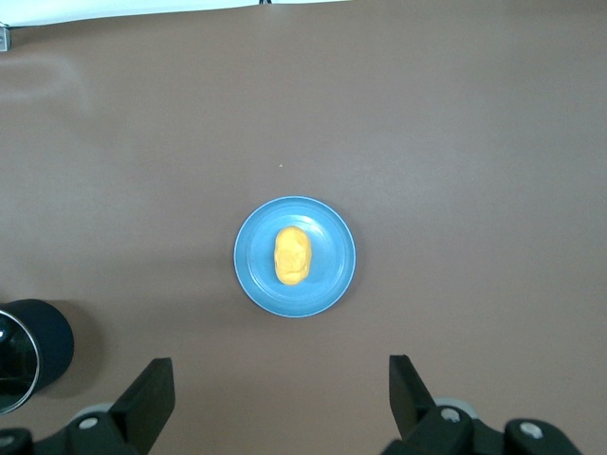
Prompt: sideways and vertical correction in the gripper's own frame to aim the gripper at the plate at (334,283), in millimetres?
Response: Shift 62 millimetres to the right and 81 millimetres down.

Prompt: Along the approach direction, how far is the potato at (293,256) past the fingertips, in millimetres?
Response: Looks like 393 millimetres.

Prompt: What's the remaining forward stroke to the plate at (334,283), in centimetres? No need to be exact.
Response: Around 43 centimetres to go.

